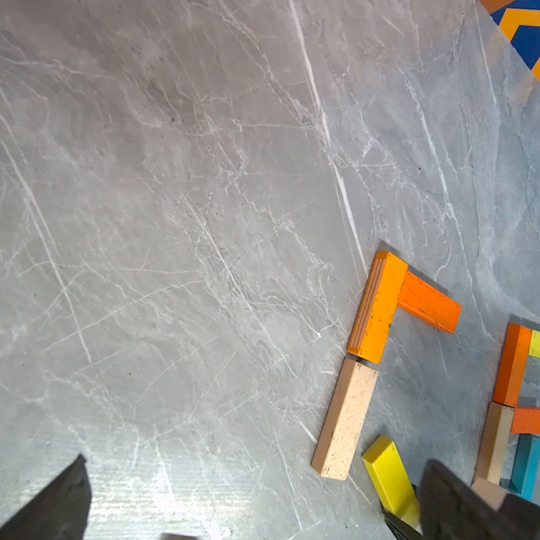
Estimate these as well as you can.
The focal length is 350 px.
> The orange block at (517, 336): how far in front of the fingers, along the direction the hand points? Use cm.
28 cm.
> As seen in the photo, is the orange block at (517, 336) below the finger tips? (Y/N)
N.
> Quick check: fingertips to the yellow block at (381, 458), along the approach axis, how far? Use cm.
15 cm.
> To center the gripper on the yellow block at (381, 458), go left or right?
Right.
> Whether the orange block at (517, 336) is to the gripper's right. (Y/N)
Y.
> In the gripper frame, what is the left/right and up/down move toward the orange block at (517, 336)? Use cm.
Right by 31 cm, then down by 15 cm.
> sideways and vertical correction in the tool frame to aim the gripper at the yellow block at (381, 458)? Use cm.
Right by 11 cm, then down by 18 cm.
